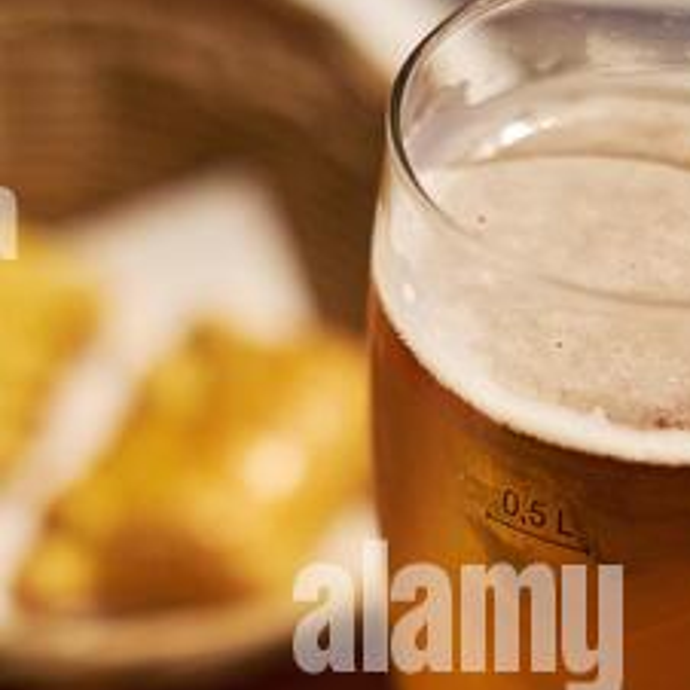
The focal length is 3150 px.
> Let me know the depth of the golden brown pastry @ (212, 480).
25.0 inches.
> The golden brown pastry @ (212, 480) from the point at (59, 212), distance?
4.9 inches.
> Depth reading at the point at (59, 212)?
28.8 inches.
> What is the distance between the camera and the point at (413, 453)?
18.3 inches.
> what is distance of the point at (315, 380) to the camera
25.7 inches.
